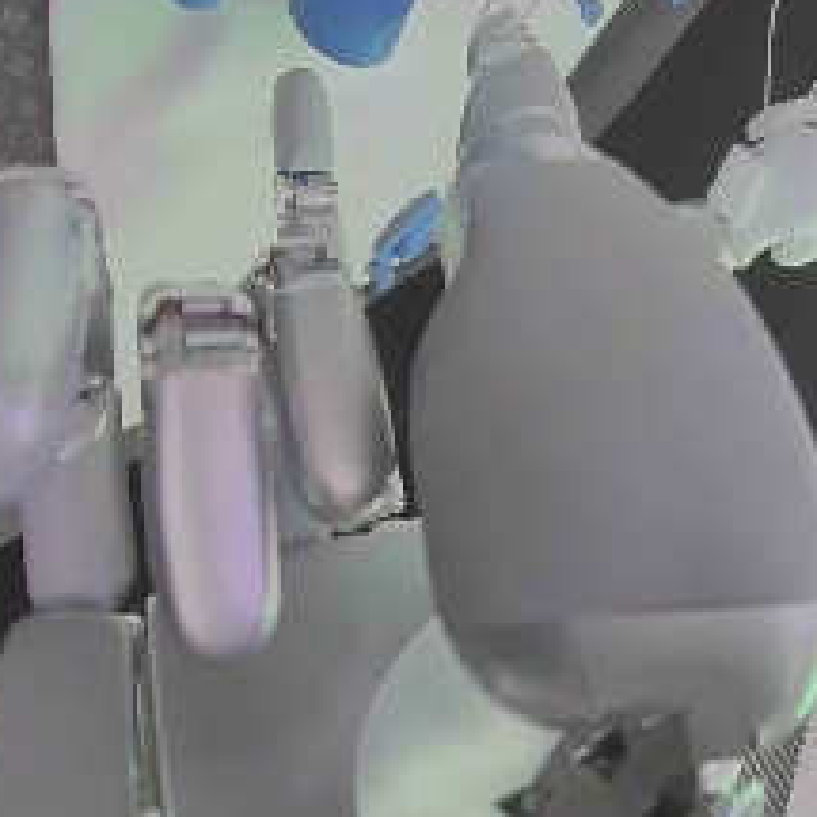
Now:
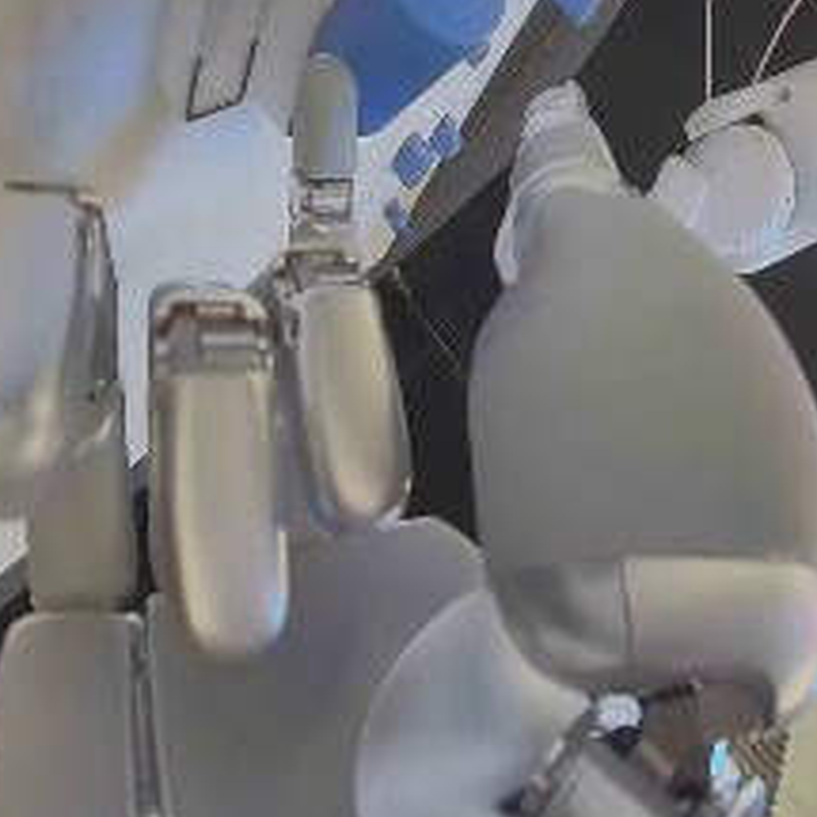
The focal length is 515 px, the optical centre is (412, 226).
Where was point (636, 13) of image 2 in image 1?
[697, 33]
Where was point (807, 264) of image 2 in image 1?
out of view
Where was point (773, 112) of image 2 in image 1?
out of view
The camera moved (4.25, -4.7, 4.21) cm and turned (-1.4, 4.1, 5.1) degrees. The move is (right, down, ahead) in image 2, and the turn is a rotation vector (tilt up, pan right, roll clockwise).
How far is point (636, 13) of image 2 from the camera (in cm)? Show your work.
Match in image 1: (697, 33)
Lens distortion: too large to triangulate
Depth ≈ 73.9 cm
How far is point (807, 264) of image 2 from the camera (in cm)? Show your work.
Match in image 1: out of view, so can't triangulate
Depth ≈ 86.0 cm
